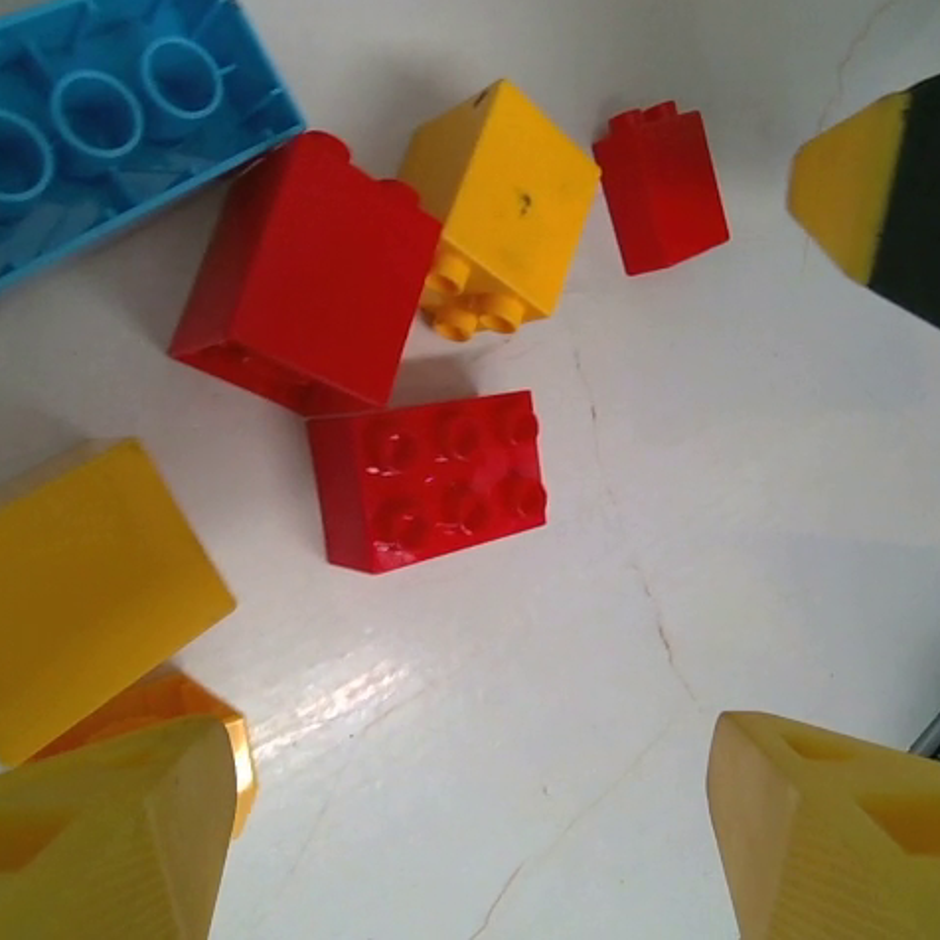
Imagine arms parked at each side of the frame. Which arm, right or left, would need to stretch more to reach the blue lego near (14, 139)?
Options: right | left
right
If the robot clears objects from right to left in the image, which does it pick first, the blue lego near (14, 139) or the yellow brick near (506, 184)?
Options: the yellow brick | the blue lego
the yellow brick
